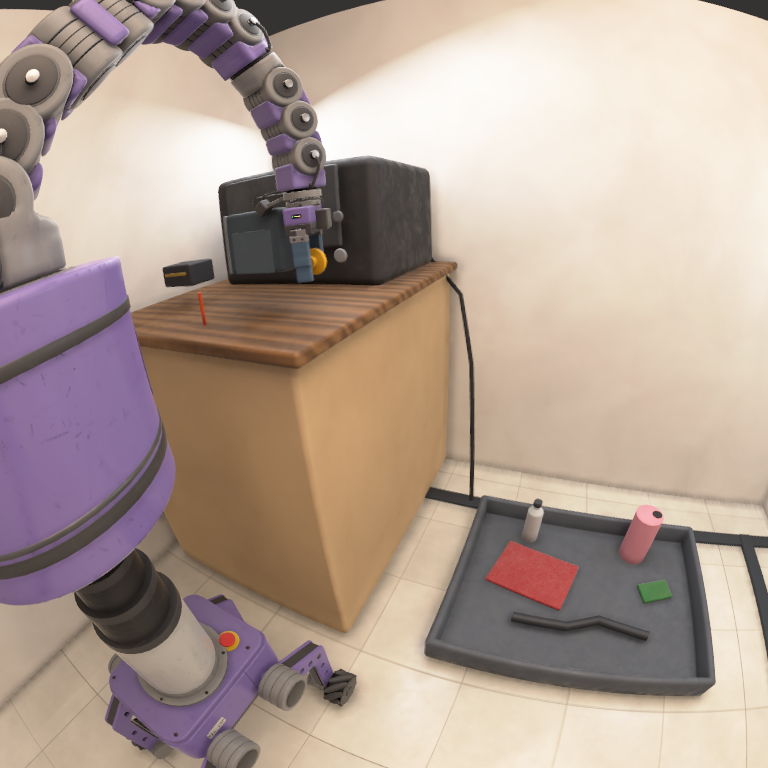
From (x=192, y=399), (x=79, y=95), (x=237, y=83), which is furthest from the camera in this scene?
(x=192, y=399)

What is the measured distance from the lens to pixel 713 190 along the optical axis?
88.2 cm

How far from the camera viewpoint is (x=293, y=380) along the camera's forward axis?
2.119 feet

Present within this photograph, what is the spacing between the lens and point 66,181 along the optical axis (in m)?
0.74

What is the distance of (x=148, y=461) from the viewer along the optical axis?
0.35m

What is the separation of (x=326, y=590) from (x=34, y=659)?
1.07 metres

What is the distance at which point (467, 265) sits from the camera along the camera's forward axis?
1387 mm

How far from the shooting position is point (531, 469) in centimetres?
162.4

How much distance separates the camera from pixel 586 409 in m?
1.41

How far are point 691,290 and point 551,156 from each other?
675 mm

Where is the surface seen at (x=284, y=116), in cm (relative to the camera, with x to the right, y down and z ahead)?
(-16.2, -43.5, 52.5)

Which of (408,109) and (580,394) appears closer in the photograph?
(408,109)

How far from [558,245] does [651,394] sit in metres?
0.67

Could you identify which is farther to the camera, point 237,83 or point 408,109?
point 408,109

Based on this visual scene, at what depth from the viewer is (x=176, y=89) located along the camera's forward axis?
3.175 feet

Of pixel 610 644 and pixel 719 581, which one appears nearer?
pixel 610 644

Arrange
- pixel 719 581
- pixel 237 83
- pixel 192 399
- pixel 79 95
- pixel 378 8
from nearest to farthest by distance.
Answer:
pixel 79 95 < pixel 237 83 < pixel 192 399 < pixel 719 581 < pixel 378 8

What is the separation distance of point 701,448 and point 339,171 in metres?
1.67

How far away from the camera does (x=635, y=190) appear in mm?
1018

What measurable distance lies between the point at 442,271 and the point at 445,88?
70.0cm

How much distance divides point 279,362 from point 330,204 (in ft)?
1.75

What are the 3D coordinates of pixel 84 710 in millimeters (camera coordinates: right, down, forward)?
(-880, 959, 624)

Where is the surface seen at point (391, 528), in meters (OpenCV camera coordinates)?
(0.024, 0.465, 1.212)
